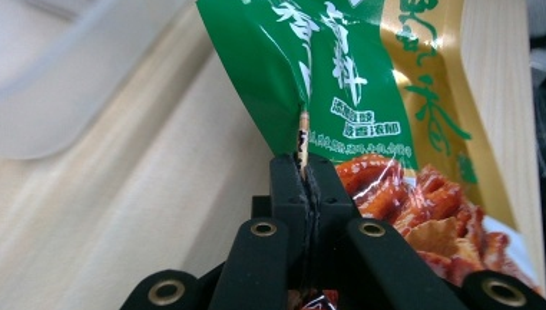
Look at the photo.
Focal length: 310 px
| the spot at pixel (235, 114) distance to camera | 16 centimeters |
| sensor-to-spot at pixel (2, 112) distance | 10 centimeters |
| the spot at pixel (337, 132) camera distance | 11 centimeters |
